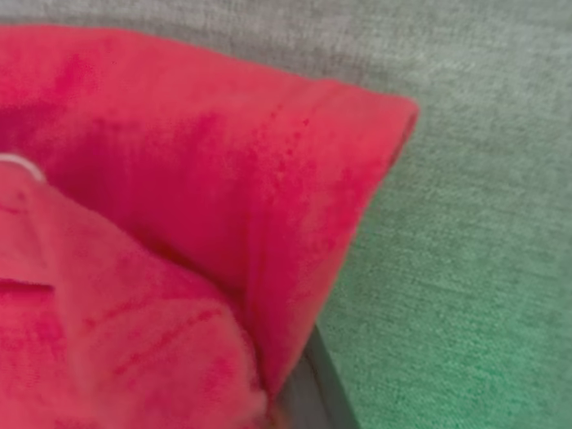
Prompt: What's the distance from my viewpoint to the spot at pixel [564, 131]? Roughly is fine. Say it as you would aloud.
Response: eight centimetres

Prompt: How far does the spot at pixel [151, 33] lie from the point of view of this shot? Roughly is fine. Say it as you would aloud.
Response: eight centimetres

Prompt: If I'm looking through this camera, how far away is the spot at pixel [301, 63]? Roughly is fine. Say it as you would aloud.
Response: eight centimetres

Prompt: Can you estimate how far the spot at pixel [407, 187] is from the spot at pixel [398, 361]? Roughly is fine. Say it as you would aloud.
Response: four centimetres

